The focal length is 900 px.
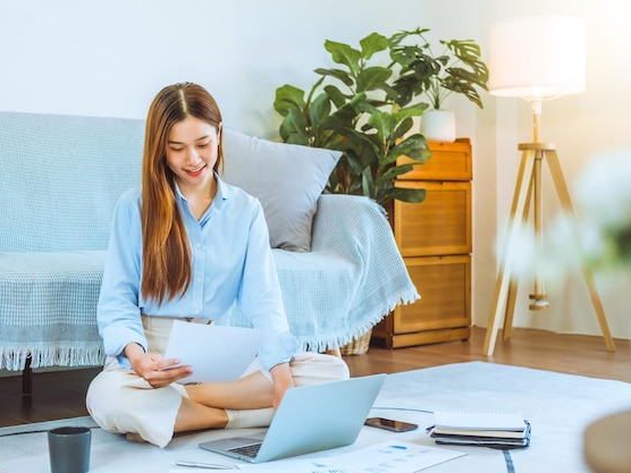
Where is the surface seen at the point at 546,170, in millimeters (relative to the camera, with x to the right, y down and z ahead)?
(1055, -301, 4120)

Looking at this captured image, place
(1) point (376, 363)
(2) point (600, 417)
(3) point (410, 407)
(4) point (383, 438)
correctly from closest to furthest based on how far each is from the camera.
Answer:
(2) point (600, 417) < (4) point (383, 438) < (3) point (410, 407) < (1) point (376, 363)

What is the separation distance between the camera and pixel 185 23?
3421 millimetres

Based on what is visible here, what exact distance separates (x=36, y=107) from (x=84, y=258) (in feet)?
2.90

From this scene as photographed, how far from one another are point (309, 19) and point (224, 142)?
1.02m

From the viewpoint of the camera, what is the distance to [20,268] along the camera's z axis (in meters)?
2.15

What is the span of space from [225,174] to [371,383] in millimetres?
1332

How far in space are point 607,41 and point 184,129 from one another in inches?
99.4

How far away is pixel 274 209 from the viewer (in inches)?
116

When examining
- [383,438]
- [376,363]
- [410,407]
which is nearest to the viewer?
[383,438]

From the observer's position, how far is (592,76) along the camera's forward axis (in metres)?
3.95

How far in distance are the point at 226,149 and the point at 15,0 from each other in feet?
2.78

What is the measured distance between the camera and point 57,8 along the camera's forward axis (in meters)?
3.06

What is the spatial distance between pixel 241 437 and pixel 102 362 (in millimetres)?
468

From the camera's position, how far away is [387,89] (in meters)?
3.60

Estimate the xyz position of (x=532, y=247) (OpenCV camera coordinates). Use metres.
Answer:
(0.08, 0.00, 0.31)

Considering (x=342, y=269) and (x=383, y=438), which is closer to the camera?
(x=383, y=438)

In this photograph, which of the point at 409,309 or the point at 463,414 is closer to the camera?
the point at 463,414

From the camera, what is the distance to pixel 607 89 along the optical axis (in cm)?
389

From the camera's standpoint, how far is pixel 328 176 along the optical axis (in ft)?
10.2

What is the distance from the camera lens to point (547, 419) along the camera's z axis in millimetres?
2225

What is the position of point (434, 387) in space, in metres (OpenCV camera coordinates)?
(0.35, 0.45, 2.68)

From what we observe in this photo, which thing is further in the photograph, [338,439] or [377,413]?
[377,413]
